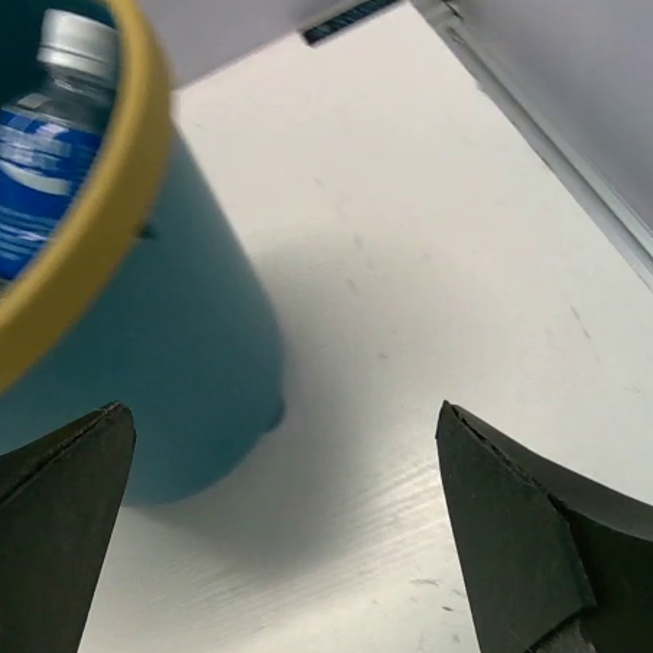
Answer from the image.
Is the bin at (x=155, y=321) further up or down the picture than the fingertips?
up

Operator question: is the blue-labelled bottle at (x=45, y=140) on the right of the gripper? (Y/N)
N

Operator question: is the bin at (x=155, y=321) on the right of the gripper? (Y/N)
N

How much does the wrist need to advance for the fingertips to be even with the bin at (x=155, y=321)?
8.0 centimeters

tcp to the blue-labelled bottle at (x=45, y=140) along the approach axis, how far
13.2 centimeters

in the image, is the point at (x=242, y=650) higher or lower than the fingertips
lower

